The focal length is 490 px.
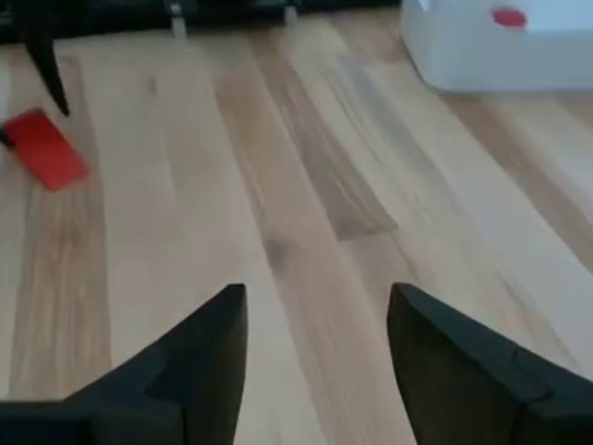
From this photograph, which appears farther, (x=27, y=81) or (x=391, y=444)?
(x=27, y=81)

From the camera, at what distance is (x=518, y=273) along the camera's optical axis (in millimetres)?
281

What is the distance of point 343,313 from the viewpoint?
0.837 ft

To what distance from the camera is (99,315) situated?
0.25 meters

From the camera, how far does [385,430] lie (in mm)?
215

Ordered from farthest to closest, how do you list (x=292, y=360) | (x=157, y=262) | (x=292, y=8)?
(x=292, y=8), (x=157, y=262), (x=292, y=360)

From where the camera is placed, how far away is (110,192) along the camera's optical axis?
0.31m

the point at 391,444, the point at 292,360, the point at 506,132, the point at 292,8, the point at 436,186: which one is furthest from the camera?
the point at 292,8

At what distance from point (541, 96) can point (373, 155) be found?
17.1 centimetres

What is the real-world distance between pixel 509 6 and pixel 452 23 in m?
0.17

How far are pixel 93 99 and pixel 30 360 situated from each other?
0.23 meters

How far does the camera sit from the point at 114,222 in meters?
0.29

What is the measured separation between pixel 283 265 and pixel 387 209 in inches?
3.18

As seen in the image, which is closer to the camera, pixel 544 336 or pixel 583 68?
pixel 544 336

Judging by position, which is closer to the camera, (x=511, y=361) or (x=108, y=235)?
(x=511, y=361)

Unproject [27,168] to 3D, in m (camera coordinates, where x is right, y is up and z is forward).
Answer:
(-0.184, 0.037, 0.320)

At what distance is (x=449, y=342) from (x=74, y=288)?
23.1 cm

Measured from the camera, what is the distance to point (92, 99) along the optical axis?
14.92 inches

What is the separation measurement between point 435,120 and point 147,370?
0.35m

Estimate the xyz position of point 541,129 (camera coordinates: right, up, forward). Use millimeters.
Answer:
(187, 71, 379)

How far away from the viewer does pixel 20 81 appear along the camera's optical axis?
393 millimetres

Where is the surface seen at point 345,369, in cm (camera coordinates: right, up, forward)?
(2.3, -7.1, 23.4)

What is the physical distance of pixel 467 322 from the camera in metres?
0.09
